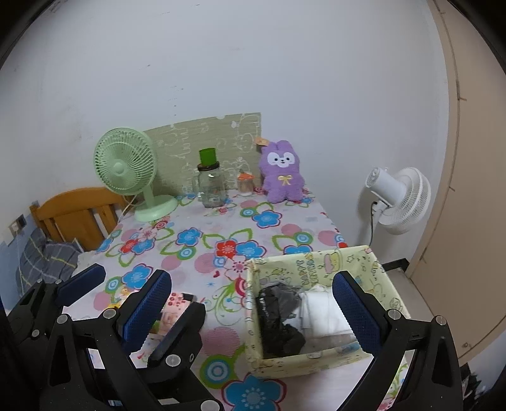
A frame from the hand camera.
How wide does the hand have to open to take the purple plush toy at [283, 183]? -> 12 cm
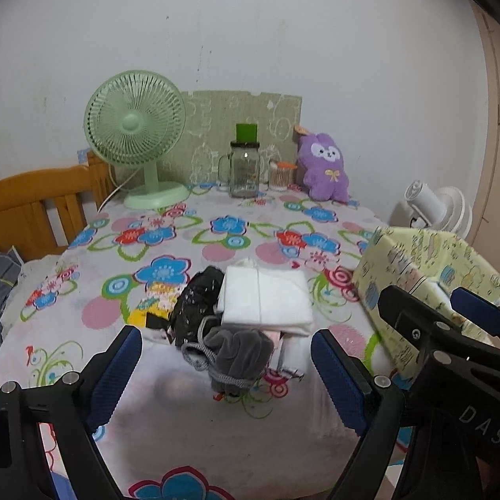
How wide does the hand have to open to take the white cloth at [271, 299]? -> 9 cm
